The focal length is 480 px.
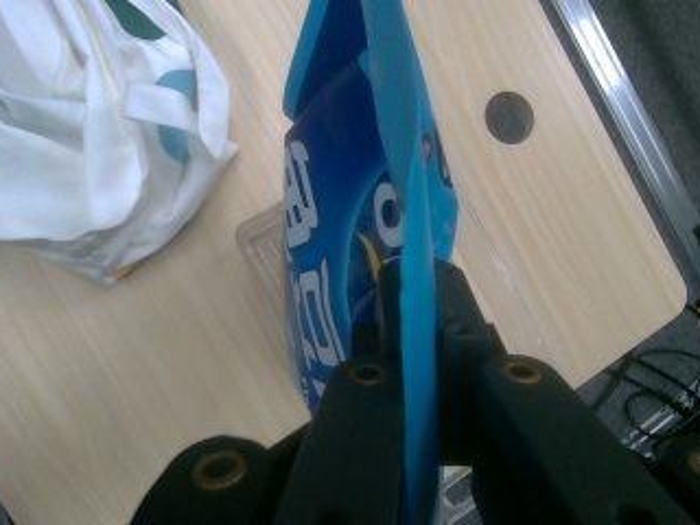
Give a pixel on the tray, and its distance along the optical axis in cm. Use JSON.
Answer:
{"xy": [265, 248], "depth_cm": 39.5}

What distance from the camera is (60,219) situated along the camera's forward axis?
0.354m

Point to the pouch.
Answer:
(346, 187)

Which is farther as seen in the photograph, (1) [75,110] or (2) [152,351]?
(2) [152,351]

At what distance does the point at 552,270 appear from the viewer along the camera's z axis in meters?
0.429

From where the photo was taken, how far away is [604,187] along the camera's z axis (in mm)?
438

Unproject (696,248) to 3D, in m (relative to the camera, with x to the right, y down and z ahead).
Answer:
(0.834, -0.034, 1.100)

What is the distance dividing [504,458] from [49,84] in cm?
42.6

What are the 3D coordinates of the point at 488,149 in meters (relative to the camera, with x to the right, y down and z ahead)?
(0.126, -0.102, 0.424)

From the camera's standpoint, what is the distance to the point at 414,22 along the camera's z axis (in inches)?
16.47

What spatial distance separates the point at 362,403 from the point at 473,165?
1.272 ft

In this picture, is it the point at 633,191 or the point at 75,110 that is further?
the point at 633,191

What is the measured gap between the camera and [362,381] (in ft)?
0.236

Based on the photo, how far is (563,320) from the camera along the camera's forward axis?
1.407 ft

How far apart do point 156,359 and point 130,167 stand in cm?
14.9

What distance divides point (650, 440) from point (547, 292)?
913 millimetres

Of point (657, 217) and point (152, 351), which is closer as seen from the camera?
point (152, 351)

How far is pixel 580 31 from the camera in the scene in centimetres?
105.9

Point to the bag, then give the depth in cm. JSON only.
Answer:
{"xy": [40, 141], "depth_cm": 33.5}

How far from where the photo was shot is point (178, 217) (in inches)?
14.13
